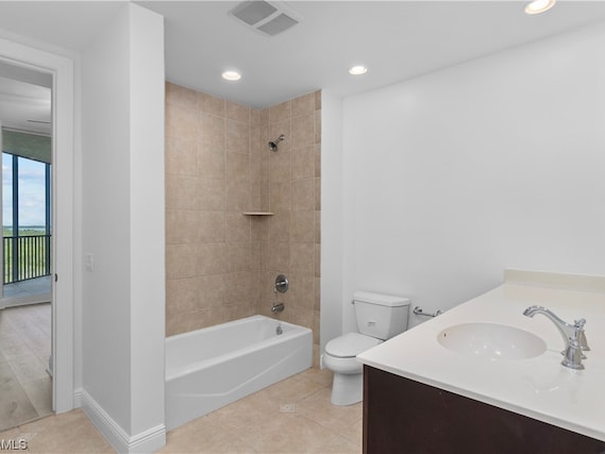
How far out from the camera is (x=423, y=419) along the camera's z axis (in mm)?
1034

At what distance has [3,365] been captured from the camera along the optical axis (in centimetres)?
301

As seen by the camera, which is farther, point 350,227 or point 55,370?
point 350,227

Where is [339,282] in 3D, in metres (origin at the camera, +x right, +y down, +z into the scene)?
(0.33, 0.50, 3.23)

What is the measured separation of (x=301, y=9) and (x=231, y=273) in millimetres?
2300

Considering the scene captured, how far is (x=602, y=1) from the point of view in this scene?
6.09 feet

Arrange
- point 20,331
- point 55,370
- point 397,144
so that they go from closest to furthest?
point 55,370, point 397,144, point 20,331

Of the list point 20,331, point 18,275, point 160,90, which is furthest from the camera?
point 18,275

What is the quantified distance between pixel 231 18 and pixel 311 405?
248 centimetres

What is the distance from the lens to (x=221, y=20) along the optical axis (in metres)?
2.00

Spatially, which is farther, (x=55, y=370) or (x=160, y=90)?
(x=55, y=370)

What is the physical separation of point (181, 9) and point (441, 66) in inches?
70.8

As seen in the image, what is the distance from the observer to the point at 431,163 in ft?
8.89

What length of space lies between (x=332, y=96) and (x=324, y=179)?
2.44ft

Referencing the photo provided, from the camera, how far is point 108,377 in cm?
207

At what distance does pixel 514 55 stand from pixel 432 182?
3.08 feet

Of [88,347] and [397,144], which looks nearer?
[88,347]

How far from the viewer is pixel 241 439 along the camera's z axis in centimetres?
208

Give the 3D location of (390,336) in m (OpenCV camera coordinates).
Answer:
(0.68, 0.85, 2.78)

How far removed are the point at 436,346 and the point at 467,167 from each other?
1678 mm

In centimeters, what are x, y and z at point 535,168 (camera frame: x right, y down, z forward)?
(145, -36, 225)

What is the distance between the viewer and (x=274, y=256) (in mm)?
3480

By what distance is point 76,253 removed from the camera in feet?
7.79
